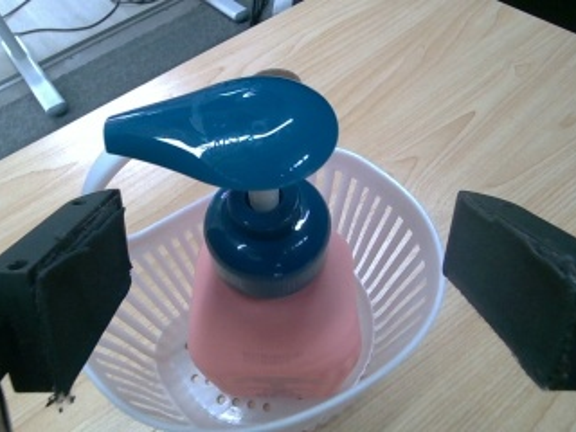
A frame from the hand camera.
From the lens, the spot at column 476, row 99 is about 0.329 m away.
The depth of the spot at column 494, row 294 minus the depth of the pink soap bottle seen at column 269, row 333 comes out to -0.037 m.
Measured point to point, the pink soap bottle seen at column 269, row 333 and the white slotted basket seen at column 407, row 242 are 0.076 m apart.
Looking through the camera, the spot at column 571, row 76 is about 0.342 m away.
